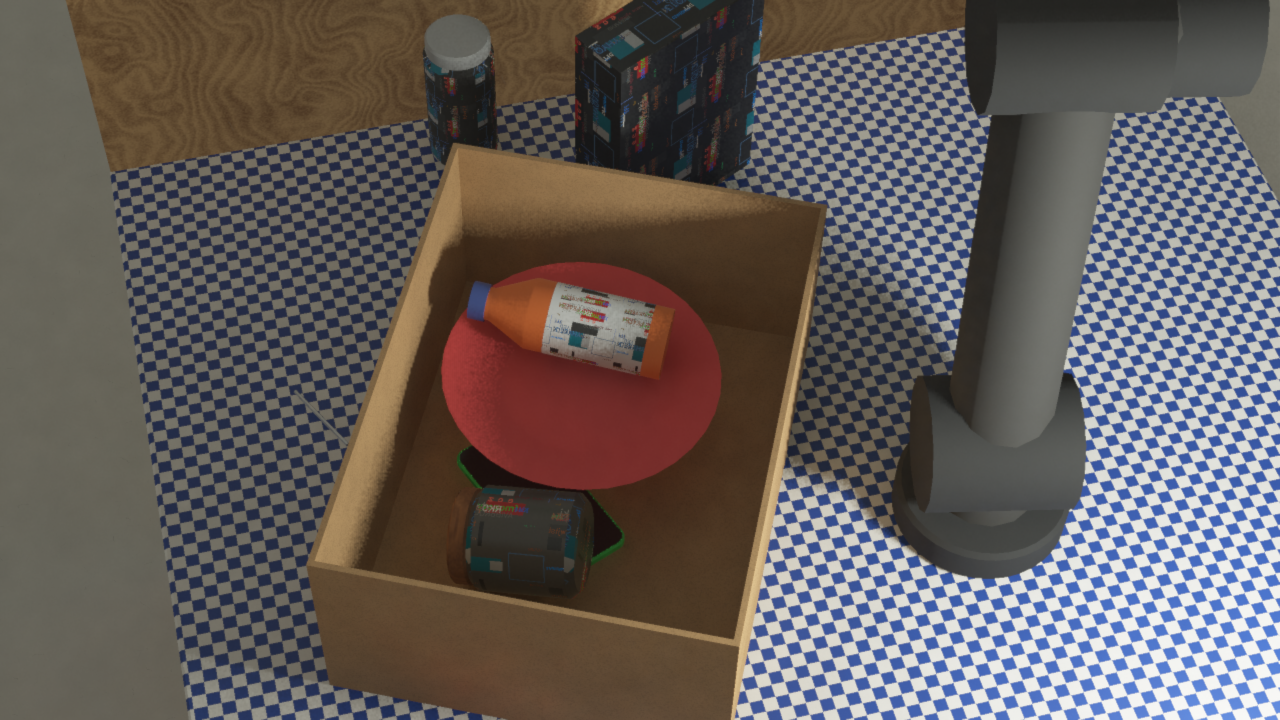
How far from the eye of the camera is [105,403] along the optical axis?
2.795 metres

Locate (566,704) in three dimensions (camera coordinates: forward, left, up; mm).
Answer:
(1541, 53, -248)

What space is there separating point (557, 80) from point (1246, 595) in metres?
0.868

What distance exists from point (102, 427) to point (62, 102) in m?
0.595

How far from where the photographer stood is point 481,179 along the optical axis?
1.715 m

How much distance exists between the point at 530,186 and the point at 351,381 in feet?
0.731

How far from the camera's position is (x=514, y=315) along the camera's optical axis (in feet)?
5.398

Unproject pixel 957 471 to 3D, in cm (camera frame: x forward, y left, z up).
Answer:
(157.8, -23.4, -8.2)

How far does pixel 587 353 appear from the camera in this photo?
5.400 feet

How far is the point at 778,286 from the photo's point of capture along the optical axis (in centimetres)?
174.6

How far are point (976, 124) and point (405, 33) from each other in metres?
0.546

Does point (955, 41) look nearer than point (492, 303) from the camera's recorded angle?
No

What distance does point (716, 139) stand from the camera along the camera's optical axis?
1846mm

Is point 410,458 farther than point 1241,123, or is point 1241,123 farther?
point 1241,123

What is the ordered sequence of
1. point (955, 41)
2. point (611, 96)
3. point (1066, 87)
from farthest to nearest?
point (955, 41), point (611, 96), point (1066, 87)

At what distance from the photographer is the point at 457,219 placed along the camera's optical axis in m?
1.740

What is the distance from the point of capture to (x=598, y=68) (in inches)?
66.91
